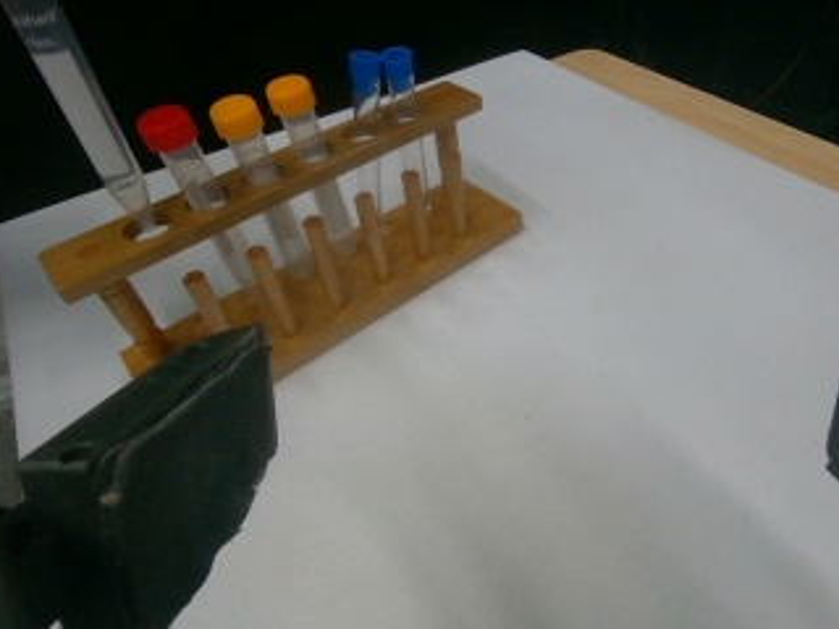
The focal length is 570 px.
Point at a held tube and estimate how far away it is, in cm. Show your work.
Location: (77, 100)
Edge pixels: (69, 120), (105, 100)
Apparent span = √((105 − 69)² + (120 − 100)²) = 41 px
Physical span ≈ 1.6 cm
Depth = focal length × physical span / apparent span = 570 × 1.6 / 41 = 22.2 cm
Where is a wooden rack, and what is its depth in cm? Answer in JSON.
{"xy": [331, 281], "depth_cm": 30.6}
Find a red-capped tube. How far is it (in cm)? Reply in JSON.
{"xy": [171, 129], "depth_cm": 23.6}
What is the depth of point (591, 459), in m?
0.259
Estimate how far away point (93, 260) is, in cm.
24.7
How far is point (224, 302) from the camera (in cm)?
33.0
